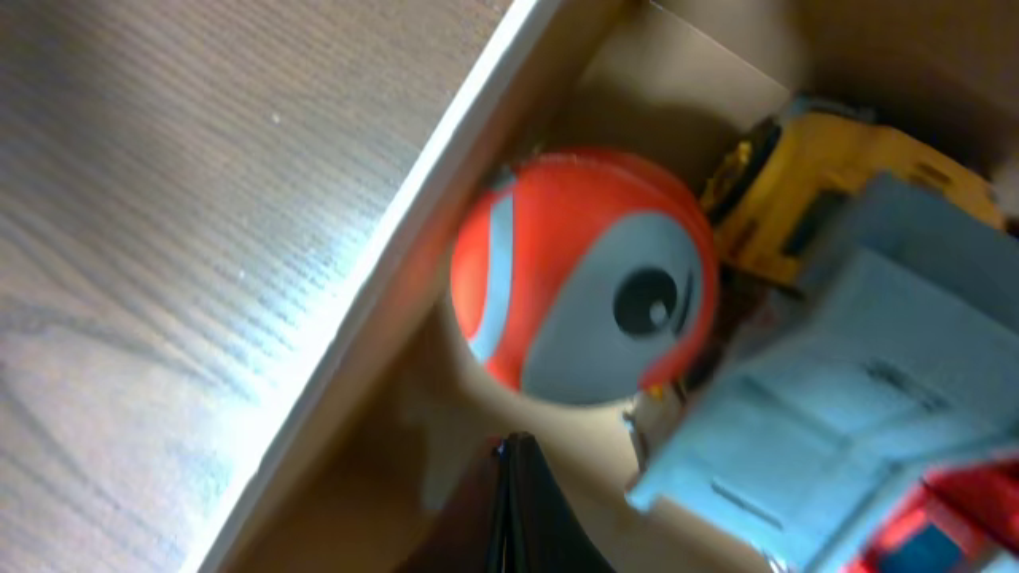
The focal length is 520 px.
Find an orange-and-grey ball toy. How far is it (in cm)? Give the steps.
Position in the image: (581, 277)
Edges: (451, 278), (717, 278)
Apparent size = 717 - 451 = 266 px
Physical size ≈ 5.3 cm
Depth = focal length * physical size / apparent size = 520 * 5.3 / 266 = 10.4 cm
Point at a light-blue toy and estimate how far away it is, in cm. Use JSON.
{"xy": [844, 416], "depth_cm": 9.7}
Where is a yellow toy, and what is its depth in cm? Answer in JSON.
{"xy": [812, 191], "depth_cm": 11.0}
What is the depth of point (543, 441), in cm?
17.8
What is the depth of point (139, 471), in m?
0.202
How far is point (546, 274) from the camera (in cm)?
9.5
